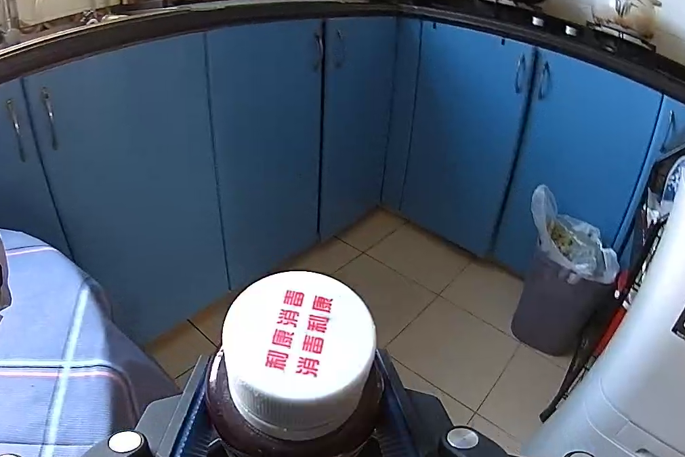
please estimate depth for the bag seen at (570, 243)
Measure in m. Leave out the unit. 0.903
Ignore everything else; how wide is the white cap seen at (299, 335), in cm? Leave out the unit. 2.8
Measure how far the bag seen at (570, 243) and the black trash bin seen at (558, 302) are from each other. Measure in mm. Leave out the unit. 153
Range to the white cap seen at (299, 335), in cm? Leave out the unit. 7.7
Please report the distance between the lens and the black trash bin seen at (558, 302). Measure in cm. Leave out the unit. 91.0
